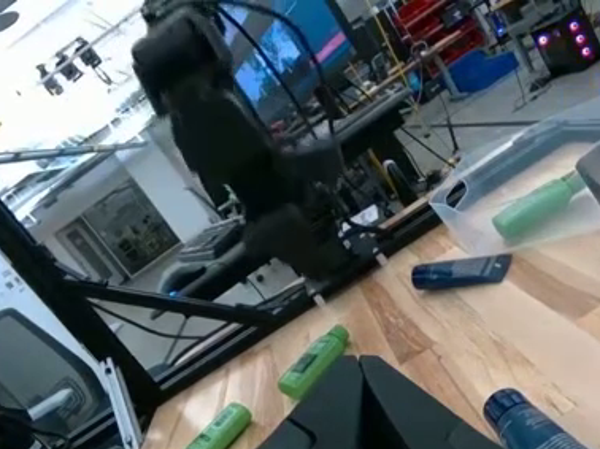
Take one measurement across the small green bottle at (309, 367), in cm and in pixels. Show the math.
True span ~ 9.9 cm
Opposite edges: (286, 393), (345, 330)
Span in pixels = sqrt((345 - 286)**2 + (393 - 330)**2) = 86 px
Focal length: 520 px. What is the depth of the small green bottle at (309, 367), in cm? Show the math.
Depth = focal length * true span / span in pixels = 520 * 9.9 / 86 = 59.9 cm
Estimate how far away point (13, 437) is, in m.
0.823
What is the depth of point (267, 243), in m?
0.469
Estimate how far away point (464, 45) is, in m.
4.379
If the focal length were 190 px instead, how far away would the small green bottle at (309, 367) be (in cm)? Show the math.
Depth = focal length * true span / span in pixels = 190 * 9.9 / 86 = 21.9 cm
